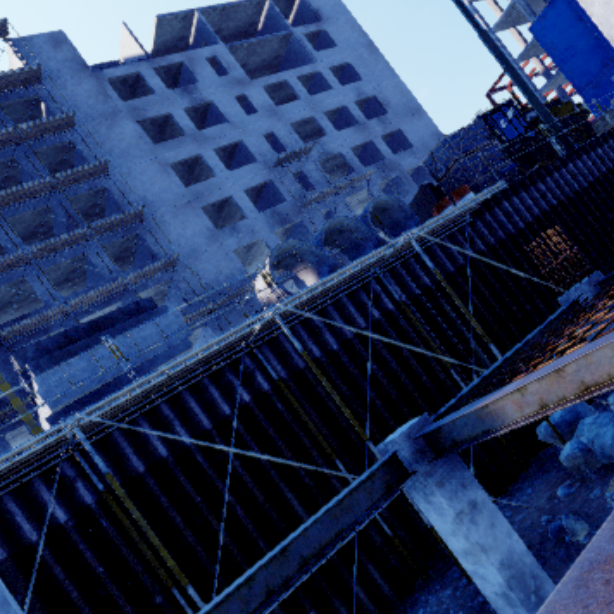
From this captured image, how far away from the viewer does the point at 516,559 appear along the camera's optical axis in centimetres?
663

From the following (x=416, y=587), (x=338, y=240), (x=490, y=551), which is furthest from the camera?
(x=338, y=240)

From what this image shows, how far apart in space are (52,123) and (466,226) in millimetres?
33678

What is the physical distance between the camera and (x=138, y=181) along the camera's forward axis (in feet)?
137

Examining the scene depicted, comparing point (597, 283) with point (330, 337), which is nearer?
point (597, 283)

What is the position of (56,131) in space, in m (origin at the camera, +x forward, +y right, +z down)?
(40.89, -17.02, -11.44)

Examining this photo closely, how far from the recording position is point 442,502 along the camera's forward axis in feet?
22.1

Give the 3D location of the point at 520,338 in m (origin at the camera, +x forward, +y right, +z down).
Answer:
(14.78, 5.77, 0.94)

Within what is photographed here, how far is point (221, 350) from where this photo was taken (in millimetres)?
10834

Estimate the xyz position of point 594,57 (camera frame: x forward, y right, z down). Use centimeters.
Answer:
(5289, 2574, -2161)

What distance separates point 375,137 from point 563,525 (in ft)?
158

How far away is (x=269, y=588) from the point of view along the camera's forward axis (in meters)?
5.68

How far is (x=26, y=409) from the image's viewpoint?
103 ft

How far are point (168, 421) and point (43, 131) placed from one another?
3587 cm

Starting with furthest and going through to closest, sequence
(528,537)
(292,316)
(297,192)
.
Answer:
1. (297,192)
2. (292,316)
3. (528,537)

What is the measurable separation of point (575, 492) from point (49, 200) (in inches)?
1466

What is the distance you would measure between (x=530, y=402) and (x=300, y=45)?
56049 millimetres

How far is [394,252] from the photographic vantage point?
1368 centimetres

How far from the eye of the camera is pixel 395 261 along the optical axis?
47.2ft

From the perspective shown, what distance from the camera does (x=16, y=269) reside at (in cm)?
3524

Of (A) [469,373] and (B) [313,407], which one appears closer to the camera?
(B) [313,407]

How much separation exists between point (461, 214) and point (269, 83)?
4032cm

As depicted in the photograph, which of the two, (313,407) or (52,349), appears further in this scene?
(52,349)
